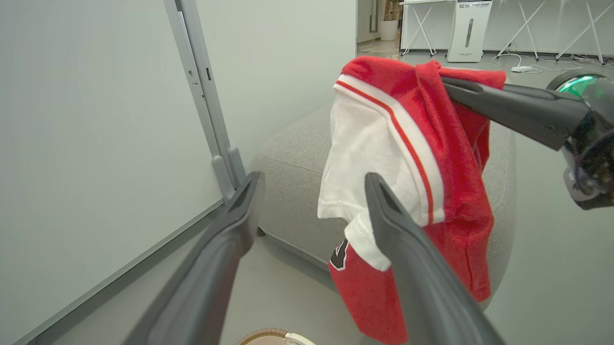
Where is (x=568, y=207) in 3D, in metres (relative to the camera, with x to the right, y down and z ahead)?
(0.848, 0.115, 0.773)

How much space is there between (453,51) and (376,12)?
7.056 ft

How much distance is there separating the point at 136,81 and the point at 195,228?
50.4 cm

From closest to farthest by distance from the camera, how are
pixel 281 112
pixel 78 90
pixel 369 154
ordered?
1. pixel 369 154
2. pixel 78 90
3. pixel 281 112

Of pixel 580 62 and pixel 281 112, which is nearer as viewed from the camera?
pixel 281 112

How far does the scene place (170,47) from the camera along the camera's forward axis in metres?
0.620

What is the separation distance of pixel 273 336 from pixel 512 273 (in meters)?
0.605

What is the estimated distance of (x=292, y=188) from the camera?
536 millimetres

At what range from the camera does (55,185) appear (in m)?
0.499

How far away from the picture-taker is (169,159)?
69.2 centimetres

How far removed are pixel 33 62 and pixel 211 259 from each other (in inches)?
25.26

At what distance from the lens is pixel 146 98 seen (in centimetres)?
60.5

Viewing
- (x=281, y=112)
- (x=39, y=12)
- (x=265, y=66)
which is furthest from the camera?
(x=281, y=112)

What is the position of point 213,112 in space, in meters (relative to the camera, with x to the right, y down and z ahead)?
(-0.290, -0.187, 0.775)

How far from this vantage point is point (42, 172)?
1.565 ft

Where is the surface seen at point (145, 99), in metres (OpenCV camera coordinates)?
(-0.398, -0.181, 0.605)

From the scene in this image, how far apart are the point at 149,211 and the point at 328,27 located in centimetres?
103.5

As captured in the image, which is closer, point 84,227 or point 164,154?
point 84,227

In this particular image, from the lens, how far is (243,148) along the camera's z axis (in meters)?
0.907

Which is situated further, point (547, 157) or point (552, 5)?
point (552, 5)

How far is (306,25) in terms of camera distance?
998 mm

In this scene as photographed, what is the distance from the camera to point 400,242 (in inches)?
2.95

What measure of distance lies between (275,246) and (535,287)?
2.212ft
